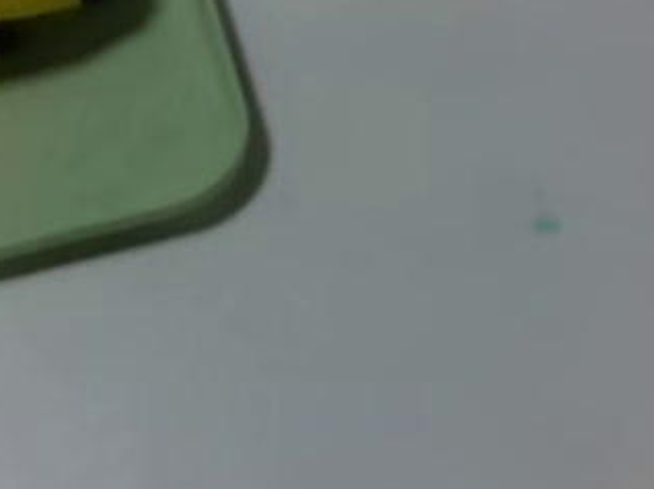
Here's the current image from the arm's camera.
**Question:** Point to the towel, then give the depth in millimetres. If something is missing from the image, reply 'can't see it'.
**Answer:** can't see it

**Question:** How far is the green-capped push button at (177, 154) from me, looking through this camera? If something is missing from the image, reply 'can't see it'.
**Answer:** can't see it

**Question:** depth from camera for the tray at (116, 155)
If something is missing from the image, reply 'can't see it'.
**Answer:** 346 millimetres.

